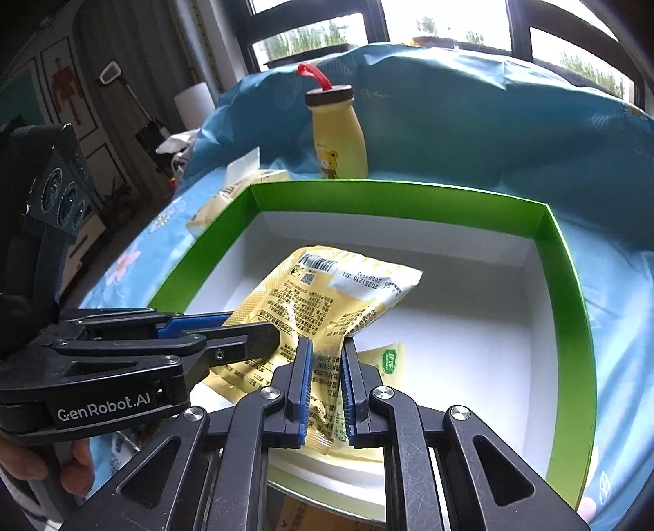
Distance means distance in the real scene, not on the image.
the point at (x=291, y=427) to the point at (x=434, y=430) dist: 4.5 centimetres
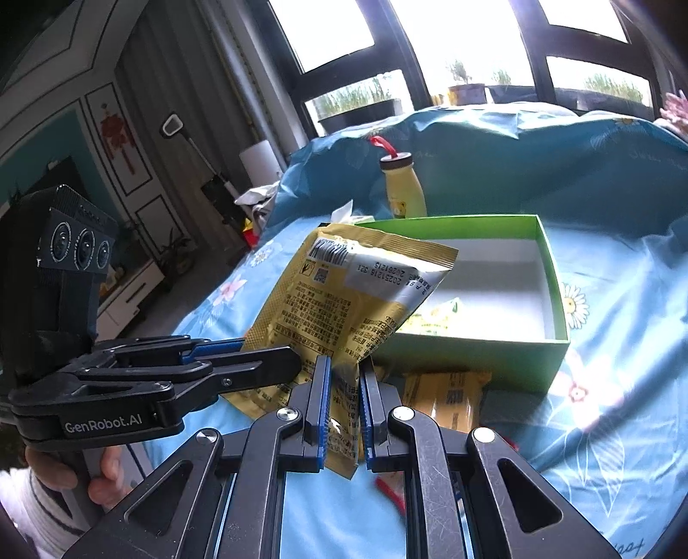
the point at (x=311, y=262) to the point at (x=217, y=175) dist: 142.4 centimetres
